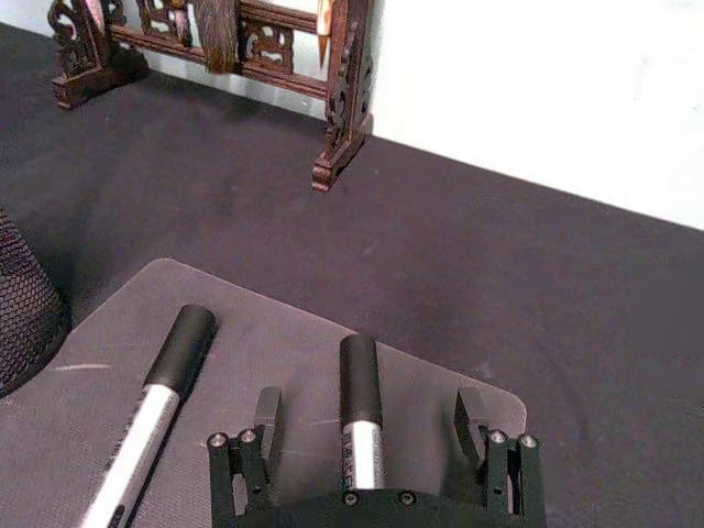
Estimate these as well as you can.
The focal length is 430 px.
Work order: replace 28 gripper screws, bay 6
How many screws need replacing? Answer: The work order says to replace 28 gripper screws.
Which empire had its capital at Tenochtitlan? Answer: Tenochtitlan was the capital of the Aztec Empire.
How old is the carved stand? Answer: I can't tell its age from the photo.
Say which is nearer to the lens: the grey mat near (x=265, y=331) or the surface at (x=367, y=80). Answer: The grey mat near (x=265, y=331).
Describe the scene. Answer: Two markers with black caps and white barrels lie on a grey mat, on a dark surface, with a black gripper at the bottom edge. A carved wooden stand with hanging brushes is at the back, in front of a white background. Part of a black mesh object shows at the left edge.
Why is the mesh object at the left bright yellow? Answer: It isn't yellow; it's black.
